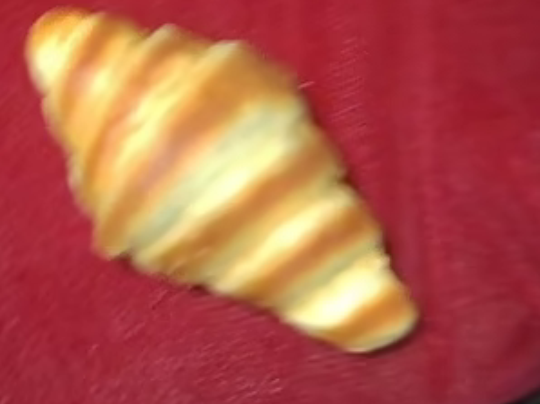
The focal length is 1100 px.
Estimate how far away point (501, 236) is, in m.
0.39
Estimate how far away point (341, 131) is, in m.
0.39
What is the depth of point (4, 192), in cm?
37.9
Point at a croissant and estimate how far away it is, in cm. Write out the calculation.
Pixel: (203, 173)
Opposite edges: (182, 282), (267, 62)
Size in the image = √((267 - 182)² + (282 - 62)²) = 236 px
Actual size ≈ 7.6 cm
Distance = focal length × actual size / size in the image = 1100 × 7.6 / 236 = 35.4 cm
